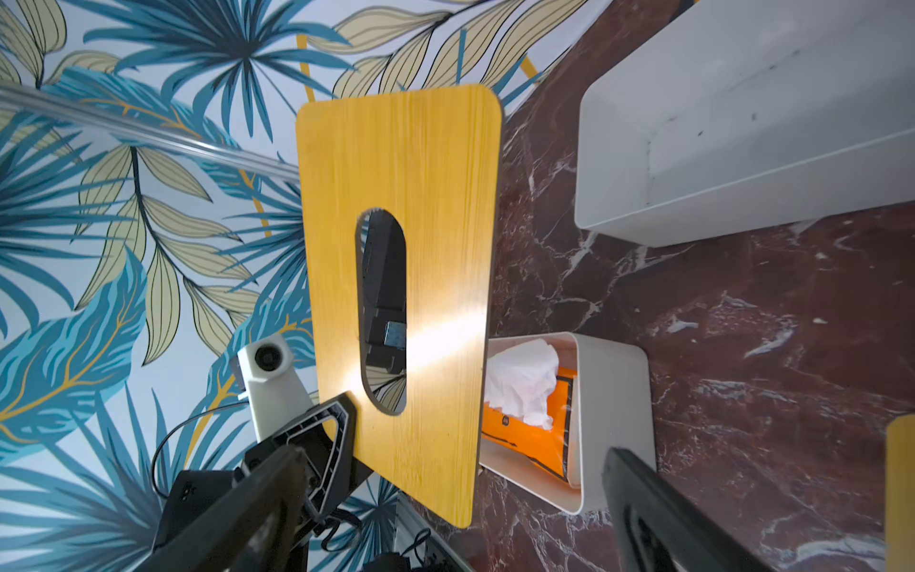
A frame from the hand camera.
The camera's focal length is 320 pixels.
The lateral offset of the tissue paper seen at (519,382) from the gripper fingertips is 0.069 meters to the right.
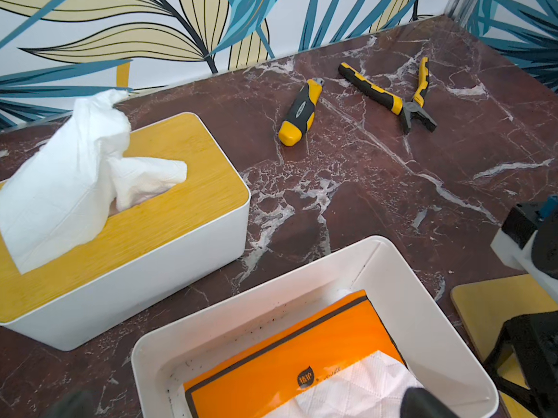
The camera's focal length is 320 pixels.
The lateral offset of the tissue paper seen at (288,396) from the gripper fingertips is 0.028 meters to the right.
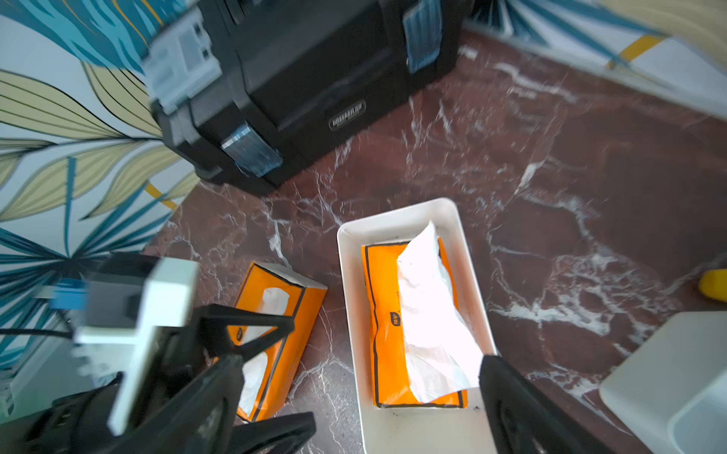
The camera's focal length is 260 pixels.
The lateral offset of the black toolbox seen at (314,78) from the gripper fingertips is 0.053 meters to the left.
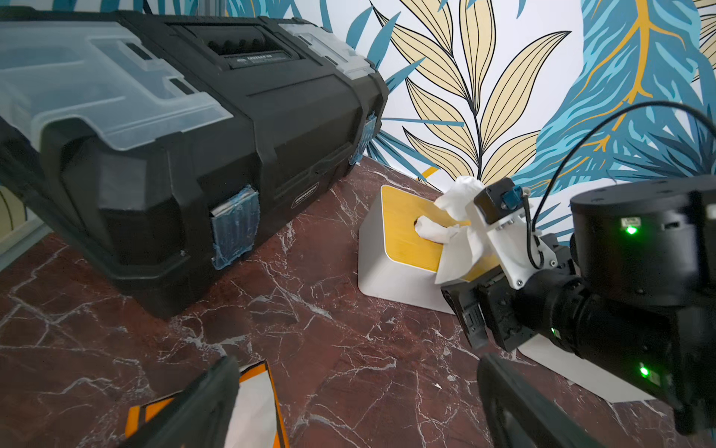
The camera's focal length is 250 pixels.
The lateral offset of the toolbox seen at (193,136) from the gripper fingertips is 0.113 meters to the left.
